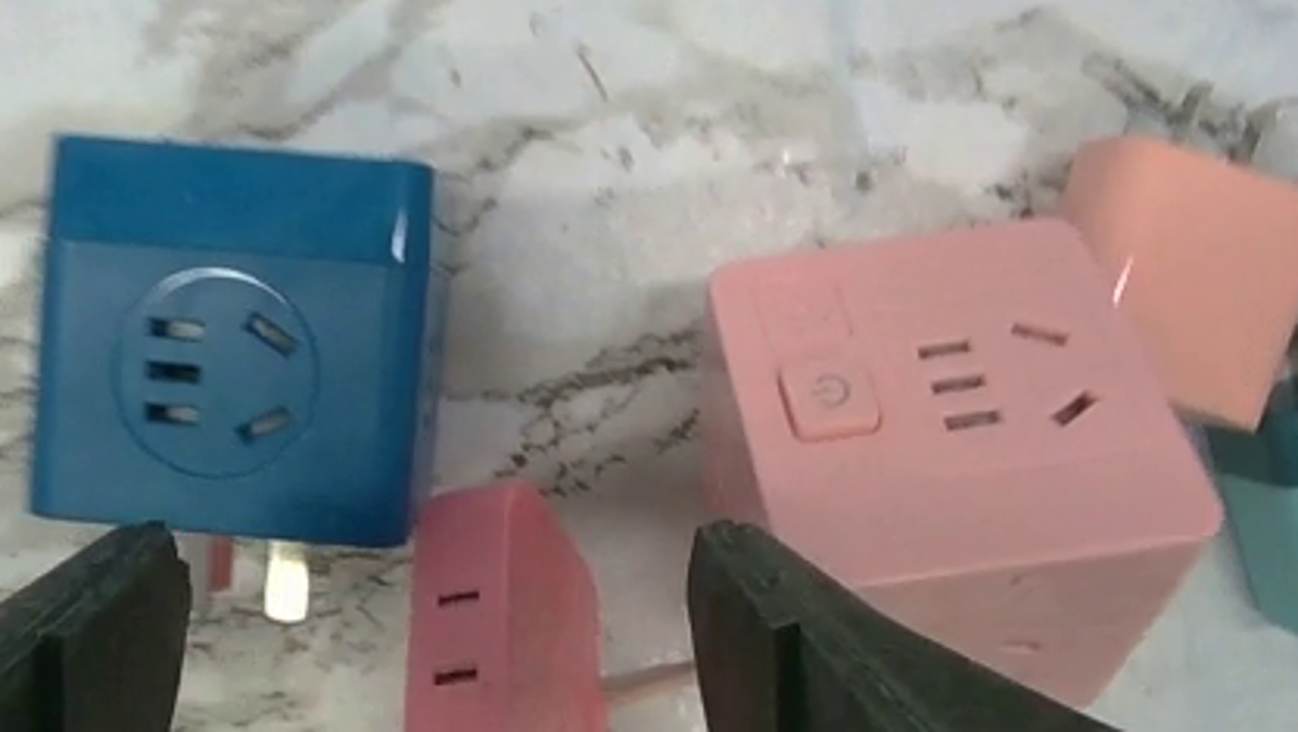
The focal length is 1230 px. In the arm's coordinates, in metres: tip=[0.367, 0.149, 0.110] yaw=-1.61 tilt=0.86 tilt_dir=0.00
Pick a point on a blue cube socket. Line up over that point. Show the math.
Blue cube socket: at (241, 347)
Where the gripper would land: (459, 519)
Gap right in the image: about -0.032 m
Gap up in the image: about 0.026 m
Image right, in the arm's axes = (cos(yaw), sin(yaw)) = (cos(-1.61), sin(-1.61)) = (-0.039, -0.999)
Image up, in the arm's axes = (-sin(yaw), cos(yaw)) = (0.999, -0.039)
Move = gap right * image right + gap up * image up = -0.032 * (-0.039, -0.999) + 0.026 * (0.999, -0.039) = (0.027, 0.031) m
Goal = tip + move = (0.367, 0.149) + (0.027, 0.031) = (0.394, 0.180) m
Length of the move = sqrt(0.027^2 + 0.031^2) = 0.041 m
Already lined up (within 0.02 m)? 0.041 >= 0.02, so no
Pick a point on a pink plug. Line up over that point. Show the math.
Pink plug: at (502, 696)
Where the gripper would land: (459, 519)
Gap right in the image: about 0.007 m
Gap up in the image: about -0.021 m
Image right, in the arm's axes = (cos(yaw), sin(yaw)) = (cos(-1.61), sin(-1.61)) = (-0.039, -0.999)
Image up, in the arm's axes = (-sin(yaw), cos(yaw)) = (0.999, -0.039)
Move = gap right * image right + gap up * image up = 0.007 * (-0.039, -0.999) + (-0.021) * (0.999, -0.039) = (-0.021, -0.006) m
Goal = tip + move = (0.367, 0.149) + (-0.021, -0.006) = (0.346, 0.143) m
Length of the move = sqrt((-0.021)^2 + (-0.006)^2) = 0.022 m
Already lined up (within 0.02 m)? 0.022 >= 0.02, so no
